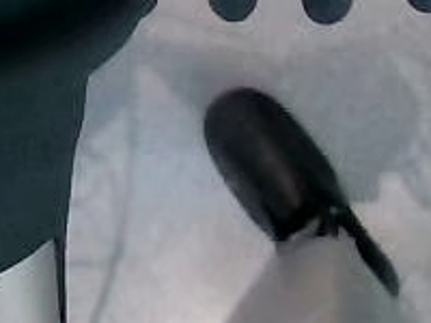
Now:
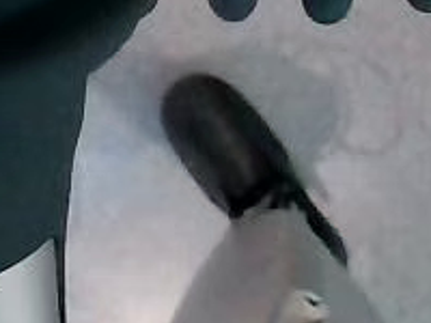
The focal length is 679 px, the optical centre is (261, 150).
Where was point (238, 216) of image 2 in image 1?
[283, 241]
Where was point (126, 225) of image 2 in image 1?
[167, 246]
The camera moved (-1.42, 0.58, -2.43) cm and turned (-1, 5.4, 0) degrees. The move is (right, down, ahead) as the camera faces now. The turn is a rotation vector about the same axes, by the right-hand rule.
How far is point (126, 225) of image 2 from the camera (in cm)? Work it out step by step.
Same point in image 1: (167, 246)
Lens distortion: small
Corrected for the turn = (167, 246) rotated by (1, -5.4, 0) degrees = (101, 236)
Disparity in x = 101 - 126 = -25 px
Pixels from centre = 101 - 261 = -160 px
Depth = (focal length · move right - pixels from centre · move ahead) / disparity = (679 · (-1.42) - (-160) · (-2.43)) / (-25) = (-964.18 - 388.8) / (-25) = -1352.98 / (-25) = 54.1 cm
